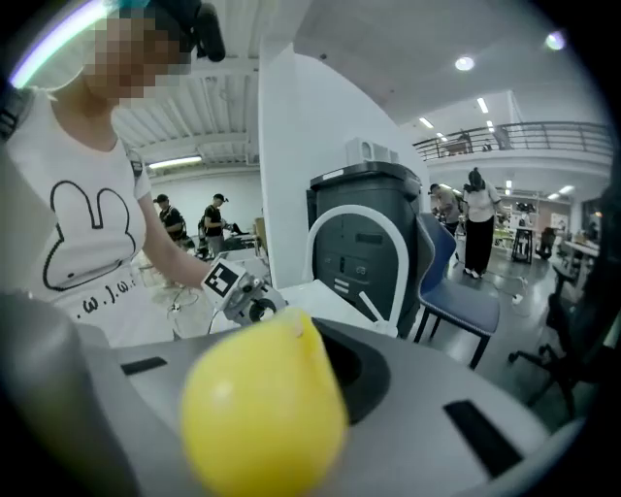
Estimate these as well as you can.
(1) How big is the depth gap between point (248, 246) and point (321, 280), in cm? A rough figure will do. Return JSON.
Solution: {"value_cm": 78}
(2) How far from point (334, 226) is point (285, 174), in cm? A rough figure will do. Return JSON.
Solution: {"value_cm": 41}
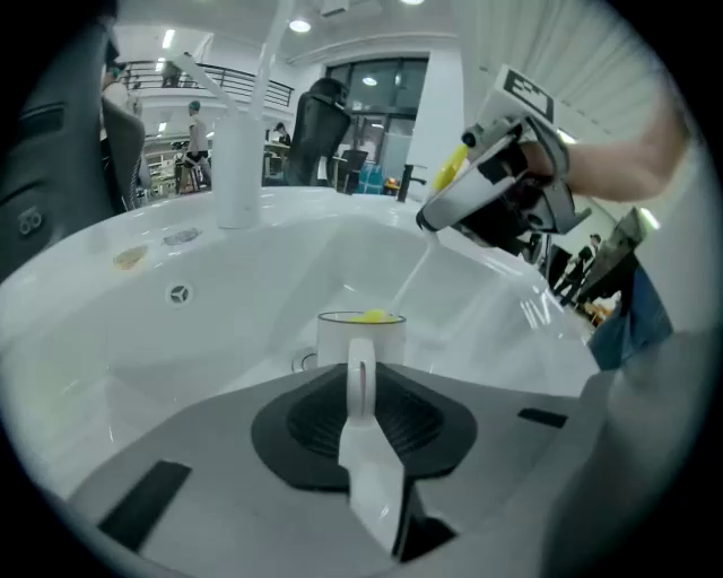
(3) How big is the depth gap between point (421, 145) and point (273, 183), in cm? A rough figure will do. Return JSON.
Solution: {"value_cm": 217}
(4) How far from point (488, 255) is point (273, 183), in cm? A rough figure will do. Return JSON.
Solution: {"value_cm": 123}
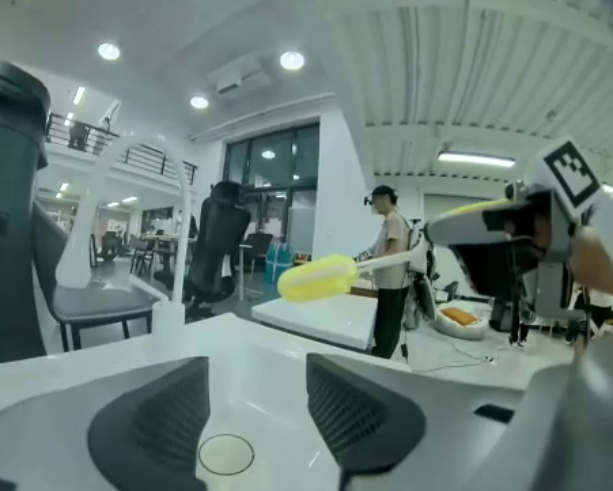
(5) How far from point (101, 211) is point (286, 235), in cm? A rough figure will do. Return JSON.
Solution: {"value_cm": 471}
